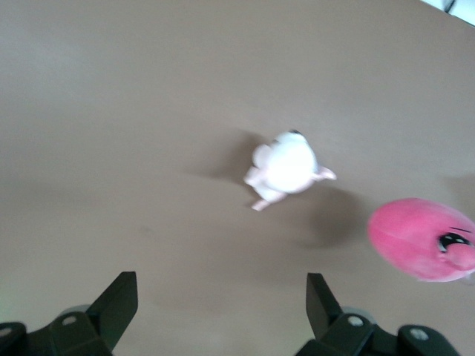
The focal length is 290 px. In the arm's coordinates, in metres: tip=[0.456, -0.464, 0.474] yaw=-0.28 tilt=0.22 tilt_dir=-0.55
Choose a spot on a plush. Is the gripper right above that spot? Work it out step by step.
Plush: at (286, 168)
Spot straight below the gripper: (188, 179)
Error right in the picture ~ 0.162 m
Error up in the picture ~ 0.032 m
Picture right, in the arm's axes = (cos(yaw), sin(yaw)) = (cos(-0.28), sin(-0.28)) = (0.961, -0.276)
Picture up, in the arm's axes = (-sin(yaw), cos(yaw)) = (0.276, 0.961)
Move = error right * picture right + error up * picture up = 0.162 * (0.961, -0.276) + 0.032 * (0.276, 0.961) = (0.165, -0.014) m
Goal = tip + move = (0.456, -0.464) + (0.165, -0.014) = (0.621, -0.478) m
Length of the move = sqrt(0.165**2 + (-0.014)**2) = 0.166 m
Lined up (within 0.02 m)? 0.166 >= 0.02, so no
